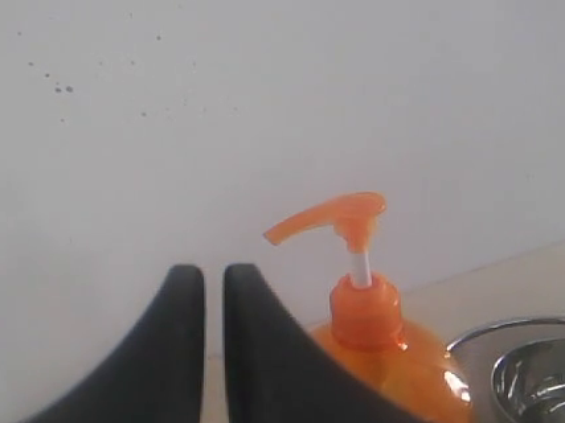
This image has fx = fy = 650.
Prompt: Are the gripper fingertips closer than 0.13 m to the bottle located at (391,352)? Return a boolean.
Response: false

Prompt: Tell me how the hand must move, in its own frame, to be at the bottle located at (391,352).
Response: right: 0.090 m, down: 0.143 m, forward: 0.186 m

